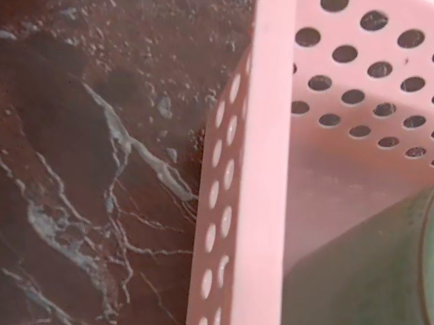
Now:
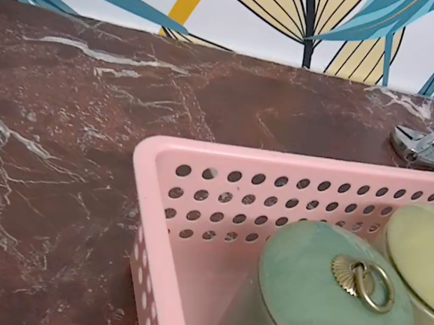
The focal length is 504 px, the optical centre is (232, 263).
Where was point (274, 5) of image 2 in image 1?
out of view
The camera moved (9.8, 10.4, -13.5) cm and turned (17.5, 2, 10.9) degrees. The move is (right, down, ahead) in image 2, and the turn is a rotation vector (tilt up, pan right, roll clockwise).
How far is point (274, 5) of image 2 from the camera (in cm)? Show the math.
Same point in image 1: out of view, so can't triangulate
Estimated depth ≈ 49.6 cm
